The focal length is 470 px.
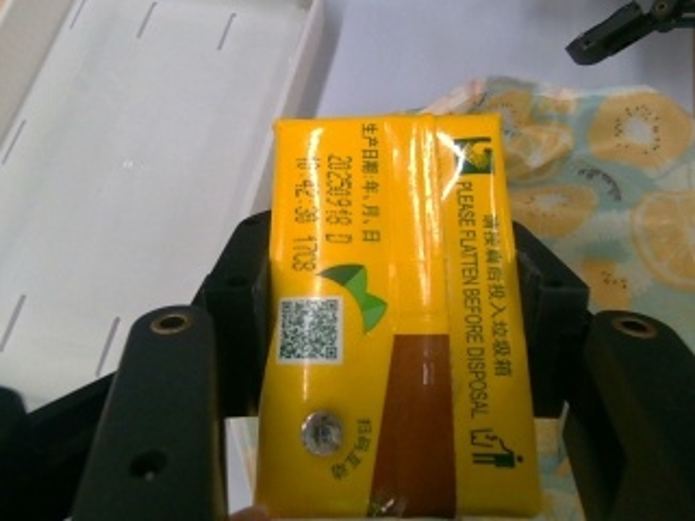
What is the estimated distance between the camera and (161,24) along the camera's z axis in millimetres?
343

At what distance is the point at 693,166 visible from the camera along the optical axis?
0.22 meters

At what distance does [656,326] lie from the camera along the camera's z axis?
0.250 ft

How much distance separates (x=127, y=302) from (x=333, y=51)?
0.714 ft

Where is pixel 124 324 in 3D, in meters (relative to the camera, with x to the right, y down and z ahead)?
(-0.131, 0.038, 0.275)

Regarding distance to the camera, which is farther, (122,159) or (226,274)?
(122,159)

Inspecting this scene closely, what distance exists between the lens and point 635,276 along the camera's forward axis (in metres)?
0.21

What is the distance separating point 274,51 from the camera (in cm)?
33.2

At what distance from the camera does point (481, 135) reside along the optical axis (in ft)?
0.32

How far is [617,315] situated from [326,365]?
0.05m

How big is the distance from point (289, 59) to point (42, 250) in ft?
0.68

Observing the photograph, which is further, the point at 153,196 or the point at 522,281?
the point at 153,196

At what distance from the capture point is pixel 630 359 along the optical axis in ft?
0.22

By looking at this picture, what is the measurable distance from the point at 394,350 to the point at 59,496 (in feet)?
0.18

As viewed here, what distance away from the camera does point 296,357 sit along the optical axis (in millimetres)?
85

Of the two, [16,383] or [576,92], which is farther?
[16,383]

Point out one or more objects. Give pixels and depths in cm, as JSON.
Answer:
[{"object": "fruit-print bag", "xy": [635, 207], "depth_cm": 20.9}, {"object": "white tray", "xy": [92, 185], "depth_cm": 30.5}, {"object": "yellow drink carton", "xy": [396, 315], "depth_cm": 8.7}]

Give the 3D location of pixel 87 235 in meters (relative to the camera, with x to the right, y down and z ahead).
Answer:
(-0.164, -0.016, 0.294)
